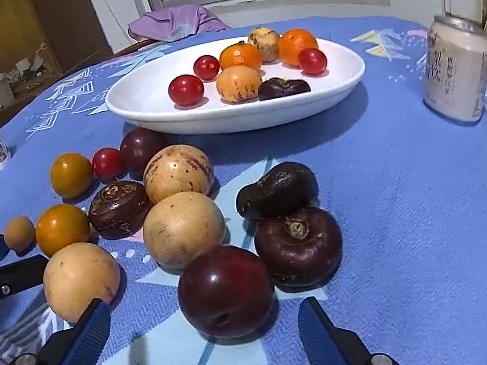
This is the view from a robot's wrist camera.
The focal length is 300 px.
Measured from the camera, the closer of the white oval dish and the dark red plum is the dark red plum.
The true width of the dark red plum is 3.8 centimeters.
